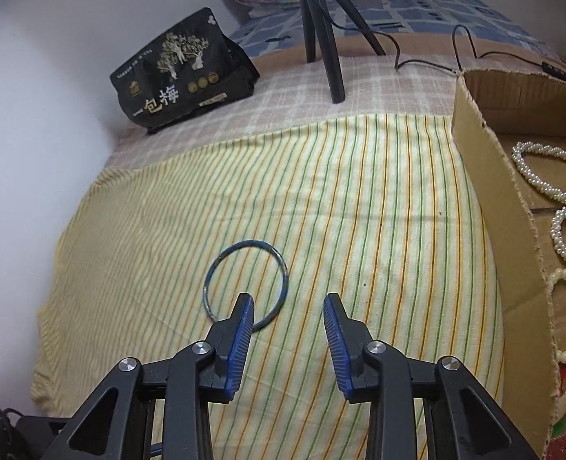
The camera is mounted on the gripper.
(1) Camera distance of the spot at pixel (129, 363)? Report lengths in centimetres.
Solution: It's roughly 6.3 cm from the lens.
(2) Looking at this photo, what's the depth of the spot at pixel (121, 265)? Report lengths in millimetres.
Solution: Estimated at 245 mm.
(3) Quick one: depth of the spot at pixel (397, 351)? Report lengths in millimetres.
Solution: It's 70 mm away.
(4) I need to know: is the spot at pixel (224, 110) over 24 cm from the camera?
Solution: Yes.
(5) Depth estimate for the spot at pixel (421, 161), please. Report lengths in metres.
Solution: Its depth is about 0.168 m.
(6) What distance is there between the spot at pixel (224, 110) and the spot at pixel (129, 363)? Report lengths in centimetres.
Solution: The distance is about 34.1 cm.
